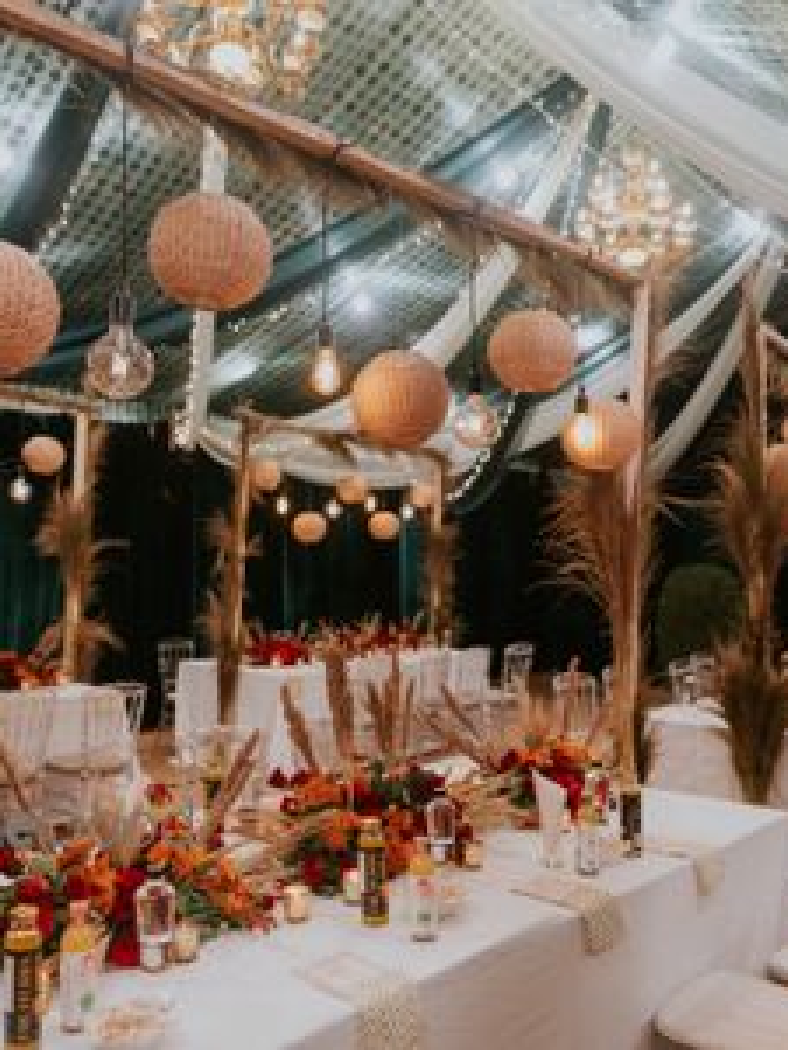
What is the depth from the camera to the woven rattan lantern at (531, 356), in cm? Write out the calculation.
Edge pixels: (485, 351), (578, 351)
True span across the view ≈ 30.5 cm
Apparent span = 578 - 485 = 93 px
Focal length ≈ 1030 px
Depth = focal length × true span / apparent span = 1030 × 30.5 / 93 = 337.8 cm
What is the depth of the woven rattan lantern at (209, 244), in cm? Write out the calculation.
Edge pixels: (146, 251), (273, 251)
True span across the view ≈ 30.8 cm
Apparent span = 273 - 146 = 127 px
Depth = focal length × true span / apparent span = 1030 × 30.8 / 127 = 249.8 cm
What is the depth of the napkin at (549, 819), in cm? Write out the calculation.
Edge pixels: (545, 775), (554, 869)
True span across the view ≈ 25.1 cm
Apparent span = √((554 - 545)² + (869 - 775)²) = 94 px
Depth = focal length × true span / apparent span = 1030 × 25.1 / 94 = 275.0 cm
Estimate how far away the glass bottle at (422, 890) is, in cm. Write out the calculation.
Edge pixels: (424, 841), (423, 941)
True span across the view ≈ 21.3 cm
Apparent span = √((424 - 423)² + (941 - 841)²) = 100 px
Depth = focal length × true span / apparent span = 1030 × 21.3 / 100 = 219.4 cm
